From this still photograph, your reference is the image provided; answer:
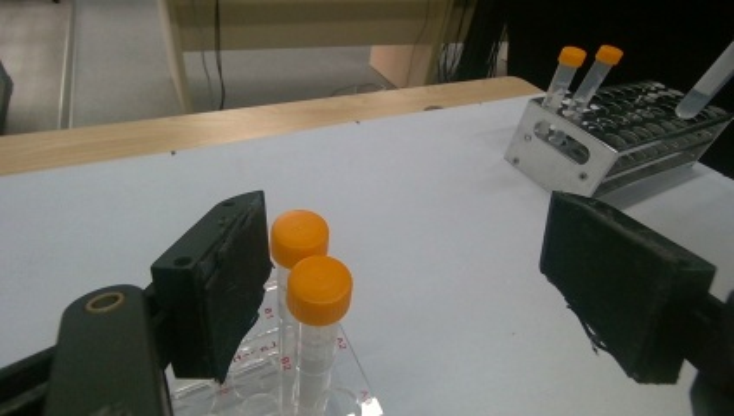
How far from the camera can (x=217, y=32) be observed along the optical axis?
4.306 feet

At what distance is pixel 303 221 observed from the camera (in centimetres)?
13.7

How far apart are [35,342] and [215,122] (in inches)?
11.35

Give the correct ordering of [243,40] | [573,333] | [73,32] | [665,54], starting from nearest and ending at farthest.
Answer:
[573,333] → [665,54] → [243,40] → [73,32]

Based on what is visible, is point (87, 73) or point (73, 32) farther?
point (73, 32)

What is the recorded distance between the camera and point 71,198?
0.290 meters

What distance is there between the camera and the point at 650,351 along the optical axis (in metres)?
0.069

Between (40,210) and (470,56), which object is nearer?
(40,210)

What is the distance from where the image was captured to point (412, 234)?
0.315 metres

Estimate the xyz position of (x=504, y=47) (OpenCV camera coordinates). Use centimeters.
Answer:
(55.6, -64.4, 150.4)

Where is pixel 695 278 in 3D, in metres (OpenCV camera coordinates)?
(0.056, 0.012, 0.063)

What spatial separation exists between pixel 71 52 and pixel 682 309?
260.7cm

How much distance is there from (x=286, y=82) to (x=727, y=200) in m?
1.949

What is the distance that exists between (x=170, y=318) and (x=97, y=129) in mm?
426

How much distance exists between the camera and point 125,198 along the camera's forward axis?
29.8 centimetres

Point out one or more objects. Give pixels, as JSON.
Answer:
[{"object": "clear plastic rack", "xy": [262, 387]}]

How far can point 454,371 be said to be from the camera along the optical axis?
0.230 meters

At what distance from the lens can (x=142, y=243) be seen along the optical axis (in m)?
0.268
